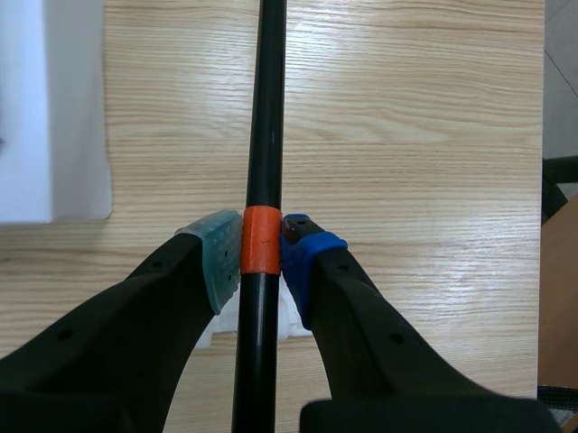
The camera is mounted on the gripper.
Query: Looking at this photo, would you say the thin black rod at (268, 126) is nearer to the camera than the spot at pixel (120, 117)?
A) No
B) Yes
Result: B) Yes
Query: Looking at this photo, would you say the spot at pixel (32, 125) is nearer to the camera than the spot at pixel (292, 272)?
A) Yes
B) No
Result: B) No
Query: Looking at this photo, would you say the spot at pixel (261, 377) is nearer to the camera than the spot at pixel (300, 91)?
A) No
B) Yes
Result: B) Yes
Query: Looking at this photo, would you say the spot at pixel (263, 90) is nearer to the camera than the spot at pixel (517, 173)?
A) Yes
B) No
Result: A) Yes
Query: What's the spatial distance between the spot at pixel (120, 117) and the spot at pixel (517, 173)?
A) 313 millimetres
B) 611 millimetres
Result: A) 313 millimetres
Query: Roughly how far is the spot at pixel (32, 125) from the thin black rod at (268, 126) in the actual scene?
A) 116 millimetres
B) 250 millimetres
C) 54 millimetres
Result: A) 116 millimetres
